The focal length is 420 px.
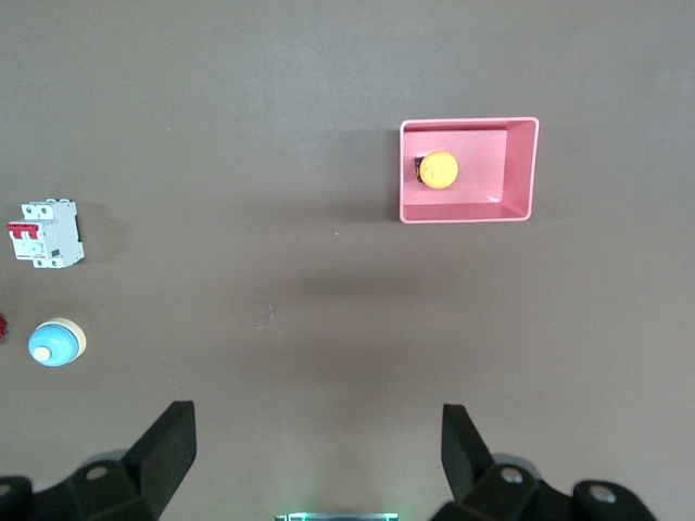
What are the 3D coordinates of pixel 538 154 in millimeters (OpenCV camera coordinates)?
(228, -131, 508)

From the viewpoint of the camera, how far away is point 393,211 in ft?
1.734

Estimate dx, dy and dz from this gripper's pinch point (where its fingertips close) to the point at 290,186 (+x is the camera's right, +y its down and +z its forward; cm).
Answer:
(-6.3, -15.4, 35.6)

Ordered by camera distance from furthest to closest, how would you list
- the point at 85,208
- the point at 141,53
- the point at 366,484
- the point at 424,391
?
1. the point at 366,484
2. the point at 424,391
3. the point at 85,208
4. the point at 141,53

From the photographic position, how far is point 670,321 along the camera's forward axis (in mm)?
570

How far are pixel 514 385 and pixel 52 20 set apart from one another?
2.416 ft

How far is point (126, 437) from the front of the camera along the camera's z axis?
628 mm

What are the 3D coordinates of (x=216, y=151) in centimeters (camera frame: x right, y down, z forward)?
(-16.2, -13.4, 50.8)

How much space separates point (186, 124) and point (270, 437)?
0.453 metres

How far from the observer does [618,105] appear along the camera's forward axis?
0.492 metres

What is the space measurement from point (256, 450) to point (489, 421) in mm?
350

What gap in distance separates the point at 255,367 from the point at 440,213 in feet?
1.085

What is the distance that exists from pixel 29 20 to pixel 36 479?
2.135 ft

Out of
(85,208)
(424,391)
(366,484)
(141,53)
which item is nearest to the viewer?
(141,53)

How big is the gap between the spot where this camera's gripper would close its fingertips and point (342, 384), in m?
0.451

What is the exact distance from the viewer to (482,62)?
0.479m

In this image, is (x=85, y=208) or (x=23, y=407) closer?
(x=85, y=208)

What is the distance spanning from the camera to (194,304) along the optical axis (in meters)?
0.565

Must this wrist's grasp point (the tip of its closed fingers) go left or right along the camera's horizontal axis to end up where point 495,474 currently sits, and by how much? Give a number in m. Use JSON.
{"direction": "right", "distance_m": 0.047}

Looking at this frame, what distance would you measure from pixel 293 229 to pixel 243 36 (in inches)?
9.00

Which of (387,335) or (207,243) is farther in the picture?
(387,335)

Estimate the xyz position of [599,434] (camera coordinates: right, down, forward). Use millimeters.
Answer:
(373, 258, 623)

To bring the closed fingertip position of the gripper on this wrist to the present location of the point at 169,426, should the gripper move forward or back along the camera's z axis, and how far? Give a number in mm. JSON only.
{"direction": "back", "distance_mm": 34}

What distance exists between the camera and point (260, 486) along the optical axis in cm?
65.2

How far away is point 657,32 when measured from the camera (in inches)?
18.48

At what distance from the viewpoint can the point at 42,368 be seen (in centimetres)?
59.5

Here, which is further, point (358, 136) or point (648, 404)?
point (648, 404)
